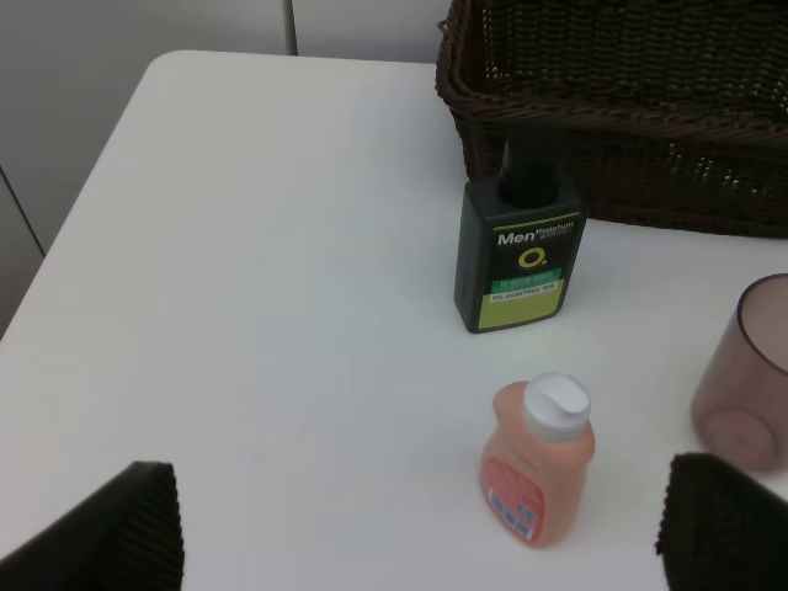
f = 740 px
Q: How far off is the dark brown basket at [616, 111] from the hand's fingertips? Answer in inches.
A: 17.1
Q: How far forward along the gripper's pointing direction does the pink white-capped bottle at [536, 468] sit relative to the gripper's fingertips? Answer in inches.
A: 8.5
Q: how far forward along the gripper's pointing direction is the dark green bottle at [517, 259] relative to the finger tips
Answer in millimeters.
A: 347
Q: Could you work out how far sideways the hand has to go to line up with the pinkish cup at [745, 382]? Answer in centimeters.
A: right: 18.4
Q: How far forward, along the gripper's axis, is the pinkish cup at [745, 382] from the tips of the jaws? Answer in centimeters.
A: 25.4
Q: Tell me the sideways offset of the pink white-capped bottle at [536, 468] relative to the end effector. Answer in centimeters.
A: right: 6.7
